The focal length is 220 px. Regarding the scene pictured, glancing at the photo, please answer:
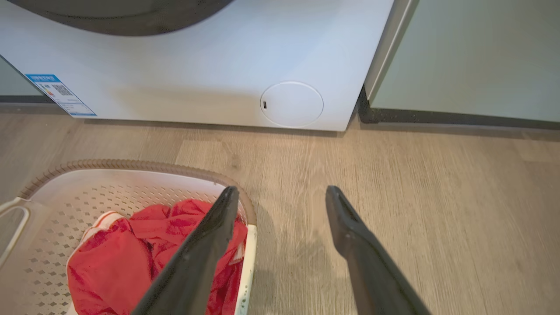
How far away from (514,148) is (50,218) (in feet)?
2.75

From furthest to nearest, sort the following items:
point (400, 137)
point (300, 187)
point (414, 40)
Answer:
point (400, 137), point (300, 187), point (414, 40)

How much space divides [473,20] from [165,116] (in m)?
0.51

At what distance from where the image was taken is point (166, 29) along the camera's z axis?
0.762 ft

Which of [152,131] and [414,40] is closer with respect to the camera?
[414,40]

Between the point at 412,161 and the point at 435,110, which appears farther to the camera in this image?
the point at 412,161

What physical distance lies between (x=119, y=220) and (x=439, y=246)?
1.667 ft

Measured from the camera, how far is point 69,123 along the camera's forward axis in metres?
0.50

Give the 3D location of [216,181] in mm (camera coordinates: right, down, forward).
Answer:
(-73, 31, 258)

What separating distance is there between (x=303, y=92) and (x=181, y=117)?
0.25 metres

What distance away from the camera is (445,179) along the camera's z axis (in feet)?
1.35

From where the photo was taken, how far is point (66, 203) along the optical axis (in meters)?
0.27

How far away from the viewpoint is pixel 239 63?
30.6 cm

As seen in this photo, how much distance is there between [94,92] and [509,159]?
32.99 inches

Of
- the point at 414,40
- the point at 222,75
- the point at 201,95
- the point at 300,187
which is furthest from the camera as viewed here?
the point at 300,187

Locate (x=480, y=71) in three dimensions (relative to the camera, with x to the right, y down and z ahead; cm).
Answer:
(30.1, -12.7, 30.5)

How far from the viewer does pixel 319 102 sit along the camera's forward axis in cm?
36.4

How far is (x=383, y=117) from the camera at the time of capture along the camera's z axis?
41.1cm

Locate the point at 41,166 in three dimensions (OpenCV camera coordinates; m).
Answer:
(-0.504, 0.023, 0.436)

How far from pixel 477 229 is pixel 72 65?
2.397ft

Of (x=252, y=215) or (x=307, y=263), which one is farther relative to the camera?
(x=307, y=263)

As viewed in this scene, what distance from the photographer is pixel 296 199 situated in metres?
0.39

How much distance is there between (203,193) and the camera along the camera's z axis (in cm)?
28.4
